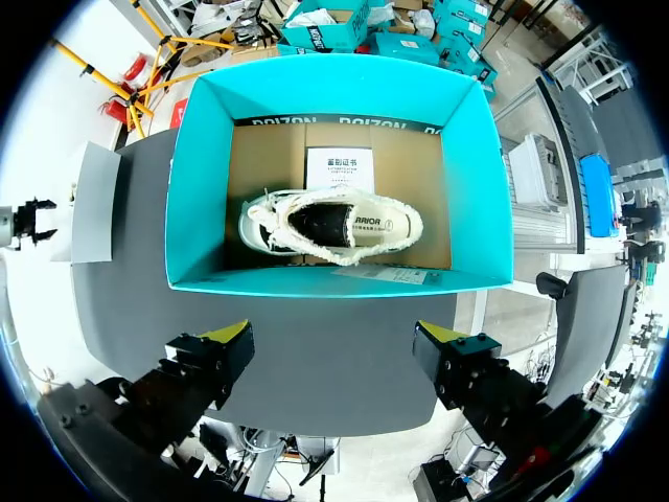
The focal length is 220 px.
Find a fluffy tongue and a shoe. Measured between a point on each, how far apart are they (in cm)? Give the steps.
Fluffy tongue: pixel (321, 224), depth ≈ 27.8 cm
Shoe: pixel (342, 225), depth ≈ 26.9 cm
Offset across the image ≈ 2.6 cm
Depth offset = 27.8 - 26.9 = 0.9 cm
Straight-line distance = √(offset across the image² + depth offset²) = √(2.6² + 0.9²) = 2.8 cm
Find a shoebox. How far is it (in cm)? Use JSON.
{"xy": [247, 136], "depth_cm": 34.1}
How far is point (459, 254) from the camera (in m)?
0.319
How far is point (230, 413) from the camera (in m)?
0.350
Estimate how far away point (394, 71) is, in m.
0.216
